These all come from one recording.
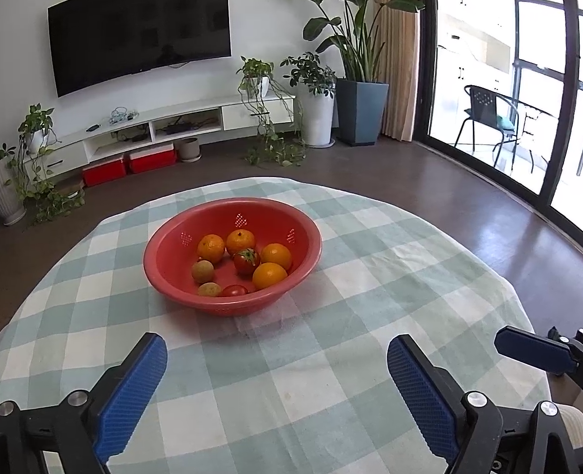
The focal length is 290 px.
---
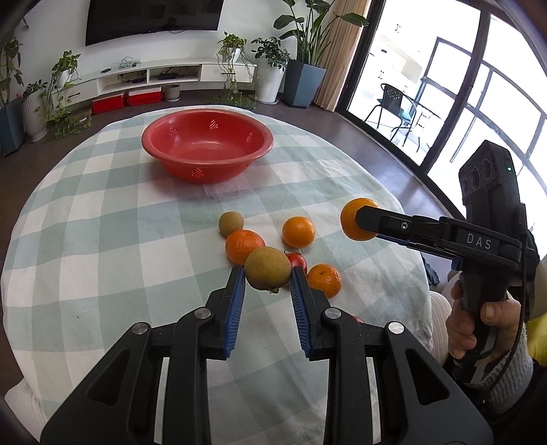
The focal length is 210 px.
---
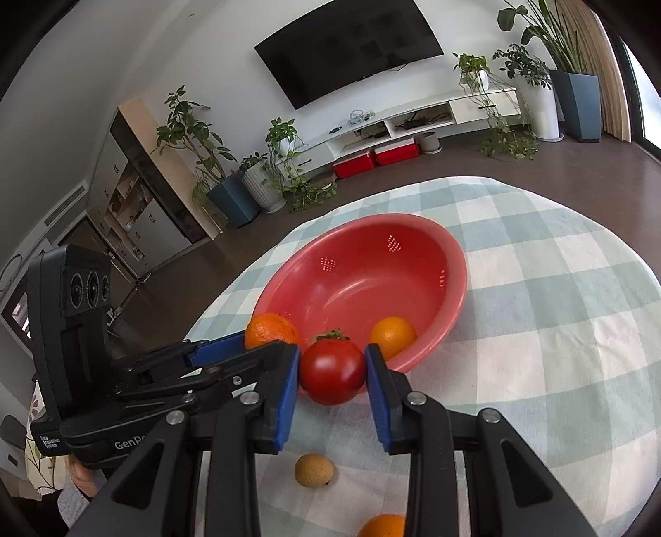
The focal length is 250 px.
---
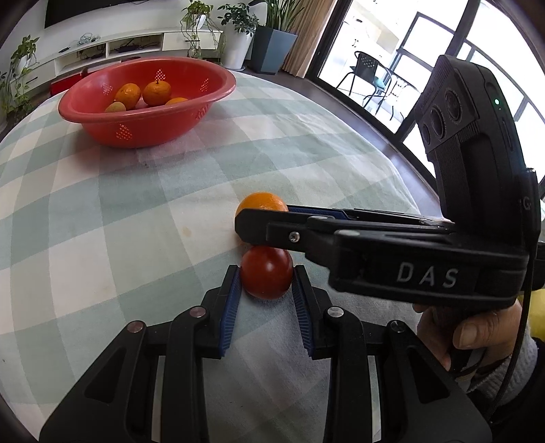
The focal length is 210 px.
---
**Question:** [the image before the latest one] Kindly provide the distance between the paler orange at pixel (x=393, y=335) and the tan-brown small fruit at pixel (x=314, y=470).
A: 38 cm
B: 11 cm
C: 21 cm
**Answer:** B

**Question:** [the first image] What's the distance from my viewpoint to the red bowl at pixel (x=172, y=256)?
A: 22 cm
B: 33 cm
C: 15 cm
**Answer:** B

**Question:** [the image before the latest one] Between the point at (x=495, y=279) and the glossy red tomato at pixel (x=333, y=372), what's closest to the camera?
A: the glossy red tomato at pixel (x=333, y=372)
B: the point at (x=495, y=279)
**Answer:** A

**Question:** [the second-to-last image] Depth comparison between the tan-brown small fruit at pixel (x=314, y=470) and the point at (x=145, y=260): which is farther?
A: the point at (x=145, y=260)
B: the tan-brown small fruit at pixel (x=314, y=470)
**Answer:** A

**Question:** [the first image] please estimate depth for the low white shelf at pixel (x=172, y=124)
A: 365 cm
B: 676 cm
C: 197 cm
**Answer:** C

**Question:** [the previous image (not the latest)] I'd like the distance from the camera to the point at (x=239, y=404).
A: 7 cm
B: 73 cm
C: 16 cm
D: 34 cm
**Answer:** A

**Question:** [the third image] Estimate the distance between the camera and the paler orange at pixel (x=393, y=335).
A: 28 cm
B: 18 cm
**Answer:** B

